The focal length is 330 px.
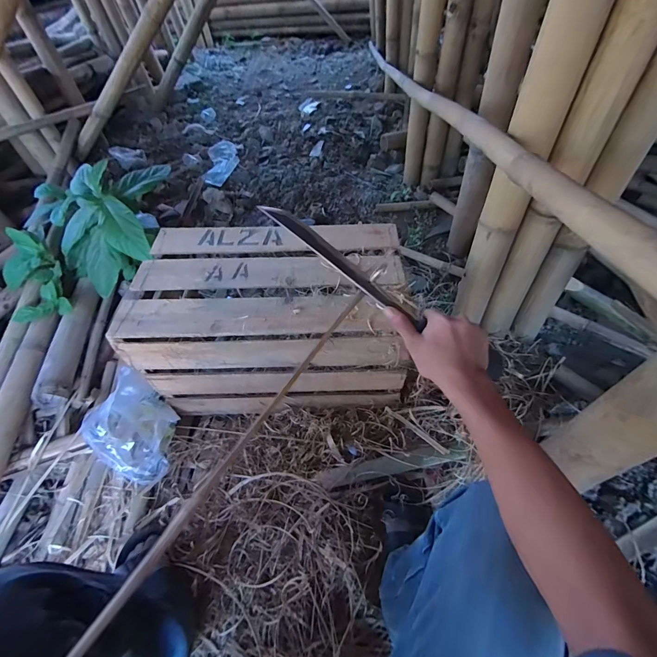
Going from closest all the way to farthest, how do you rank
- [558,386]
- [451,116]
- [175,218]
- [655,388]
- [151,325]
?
[655,388], [151,325], [451,116], [558,386], [175,218]

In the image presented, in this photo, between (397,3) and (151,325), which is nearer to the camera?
(151,325)

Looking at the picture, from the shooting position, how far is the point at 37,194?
45.67 inches

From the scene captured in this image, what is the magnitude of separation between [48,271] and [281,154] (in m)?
1.28

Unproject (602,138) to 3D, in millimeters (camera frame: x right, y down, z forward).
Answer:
(483, -334, 578)

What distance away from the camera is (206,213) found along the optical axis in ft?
4.90

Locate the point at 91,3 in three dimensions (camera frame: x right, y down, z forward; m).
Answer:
(-1.367, -1.869, 1.889)

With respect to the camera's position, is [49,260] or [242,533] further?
[49,260]

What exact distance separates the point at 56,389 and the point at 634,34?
1.31 metres

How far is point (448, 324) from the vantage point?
15.53 inches

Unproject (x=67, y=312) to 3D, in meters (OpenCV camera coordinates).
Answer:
(-0.785, -0.050, 0.989)

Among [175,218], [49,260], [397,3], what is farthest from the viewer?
[397,3]

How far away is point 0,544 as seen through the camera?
29.24 inches

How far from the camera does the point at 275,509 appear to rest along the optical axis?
0.71m

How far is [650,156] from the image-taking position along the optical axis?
1182mm

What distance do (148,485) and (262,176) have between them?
146.1 cm

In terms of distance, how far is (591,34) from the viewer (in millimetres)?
490

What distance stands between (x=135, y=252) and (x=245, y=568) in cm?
88.8

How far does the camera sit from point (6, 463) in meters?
0.75

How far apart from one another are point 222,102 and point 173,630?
2.82 meters

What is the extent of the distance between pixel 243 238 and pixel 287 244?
4.39 inches

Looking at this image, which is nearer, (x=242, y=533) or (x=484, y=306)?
(x=242, y=533)

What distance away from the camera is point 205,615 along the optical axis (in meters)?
0.63
